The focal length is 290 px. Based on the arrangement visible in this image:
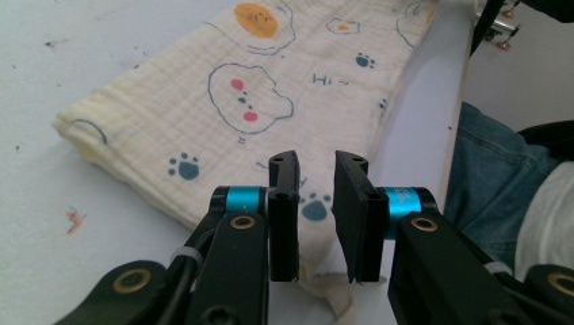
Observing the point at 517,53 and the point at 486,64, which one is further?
the point at 517,53

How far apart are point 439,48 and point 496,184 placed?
5.61 inches

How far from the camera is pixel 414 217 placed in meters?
0.073

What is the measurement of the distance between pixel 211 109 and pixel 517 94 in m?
1.563

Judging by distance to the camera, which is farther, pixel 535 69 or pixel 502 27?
pixel 502 27

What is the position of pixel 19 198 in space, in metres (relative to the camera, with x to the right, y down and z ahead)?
(-0.119, 0.016, 0.129)

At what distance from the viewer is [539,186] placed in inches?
11.13

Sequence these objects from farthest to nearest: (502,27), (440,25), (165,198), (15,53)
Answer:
1. (502,27)
2. (440,25)
3. (15,53)
4. (165,198)

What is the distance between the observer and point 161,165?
0.444 ft

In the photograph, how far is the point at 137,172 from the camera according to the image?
13.0 centimetres

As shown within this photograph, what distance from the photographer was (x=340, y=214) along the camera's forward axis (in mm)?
97

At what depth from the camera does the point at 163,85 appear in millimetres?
157

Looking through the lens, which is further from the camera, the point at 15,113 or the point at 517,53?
the point at 517,53

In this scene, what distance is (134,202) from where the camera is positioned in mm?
137

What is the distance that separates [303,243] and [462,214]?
0.225 meters

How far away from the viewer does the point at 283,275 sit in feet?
0.258

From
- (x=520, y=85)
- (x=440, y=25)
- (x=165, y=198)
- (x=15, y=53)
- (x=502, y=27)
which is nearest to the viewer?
(x=165, y=198)

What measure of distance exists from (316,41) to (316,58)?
0.073ft

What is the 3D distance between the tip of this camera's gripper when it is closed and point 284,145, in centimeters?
5.3

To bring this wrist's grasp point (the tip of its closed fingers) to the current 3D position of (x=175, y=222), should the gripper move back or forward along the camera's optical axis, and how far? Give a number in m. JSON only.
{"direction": "forward", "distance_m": 0.021}

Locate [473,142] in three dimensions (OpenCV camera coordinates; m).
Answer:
(0.189, -0.020, 0.297)

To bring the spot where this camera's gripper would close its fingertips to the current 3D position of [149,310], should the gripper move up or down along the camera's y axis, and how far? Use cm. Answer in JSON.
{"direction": "down", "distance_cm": 1.7}

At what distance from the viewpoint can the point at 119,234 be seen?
0.127 m

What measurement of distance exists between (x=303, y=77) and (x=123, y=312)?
0.593 ft

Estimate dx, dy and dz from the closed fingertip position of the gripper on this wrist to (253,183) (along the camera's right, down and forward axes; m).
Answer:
(-0.026, 0.003, 0.030)

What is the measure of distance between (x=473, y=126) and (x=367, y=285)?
0.846 feet

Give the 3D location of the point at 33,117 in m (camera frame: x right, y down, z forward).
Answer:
(-0.136, -0.024, 0.156)
